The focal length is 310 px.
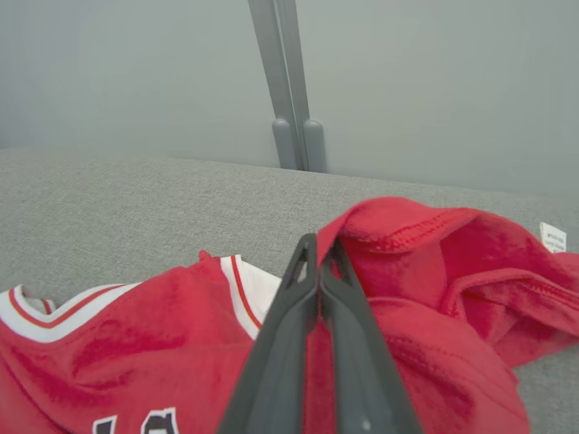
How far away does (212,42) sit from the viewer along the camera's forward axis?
0.562 meters

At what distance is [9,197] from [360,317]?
456 millimetres

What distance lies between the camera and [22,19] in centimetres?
64.7

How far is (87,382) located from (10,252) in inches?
8.41

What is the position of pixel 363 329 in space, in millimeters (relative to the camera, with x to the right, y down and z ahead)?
(16, 25, 66)

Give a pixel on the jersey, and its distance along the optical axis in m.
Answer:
[439,275], 0.141 m

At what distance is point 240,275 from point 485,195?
24.0 cm

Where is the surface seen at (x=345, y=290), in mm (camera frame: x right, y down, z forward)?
(15, 19, 79)

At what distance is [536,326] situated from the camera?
0.170m

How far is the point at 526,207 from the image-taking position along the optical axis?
264 mm

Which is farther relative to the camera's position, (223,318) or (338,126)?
(338,126)

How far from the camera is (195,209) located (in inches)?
12.06

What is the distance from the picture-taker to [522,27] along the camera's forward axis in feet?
1.302

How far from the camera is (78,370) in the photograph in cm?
17.2

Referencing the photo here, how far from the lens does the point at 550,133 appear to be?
0.486 m

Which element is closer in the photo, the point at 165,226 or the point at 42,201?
the point at 165,226

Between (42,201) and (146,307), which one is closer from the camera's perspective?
(146,307)

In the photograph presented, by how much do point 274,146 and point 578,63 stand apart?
542mm
